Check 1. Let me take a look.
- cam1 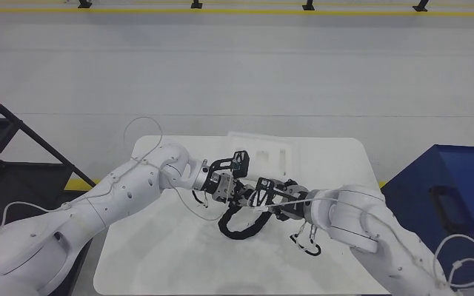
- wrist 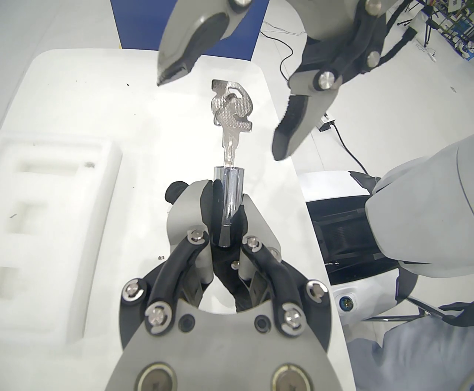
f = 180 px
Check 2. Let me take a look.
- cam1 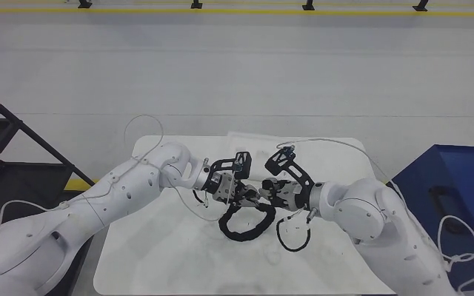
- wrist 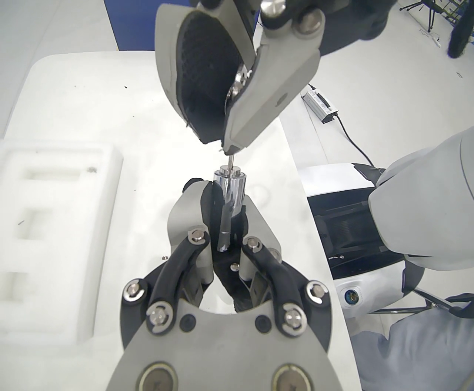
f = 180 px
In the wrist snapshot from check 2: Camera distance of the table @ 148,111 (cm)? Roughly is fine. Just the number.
39

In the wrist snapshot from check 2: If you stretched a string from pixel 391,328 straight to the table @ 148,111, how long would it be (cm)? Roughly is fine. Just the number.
86

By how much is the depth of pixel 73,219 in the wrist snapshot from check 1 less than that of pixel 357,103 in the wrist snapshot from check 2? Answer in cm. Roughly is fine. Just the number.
126

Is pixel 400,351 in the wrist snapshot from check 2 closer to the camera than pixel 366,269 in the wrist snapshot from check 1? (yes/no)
Yes.

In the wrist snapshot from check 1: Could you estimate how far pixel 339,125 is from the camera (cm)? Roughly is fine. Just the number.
145

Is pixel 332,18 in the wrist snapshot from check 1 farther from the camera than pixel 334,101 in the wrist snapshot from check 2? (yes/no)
No.

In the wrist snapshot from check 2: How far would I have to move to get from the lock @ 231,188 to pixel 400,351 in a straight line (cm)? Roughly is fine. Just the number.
66

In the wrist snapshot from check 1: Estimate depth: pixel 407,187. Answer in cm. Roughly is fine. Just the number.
32

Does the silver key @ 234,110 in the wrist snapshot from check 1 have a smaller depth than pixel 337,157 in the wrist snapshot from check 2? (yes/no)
Yes.

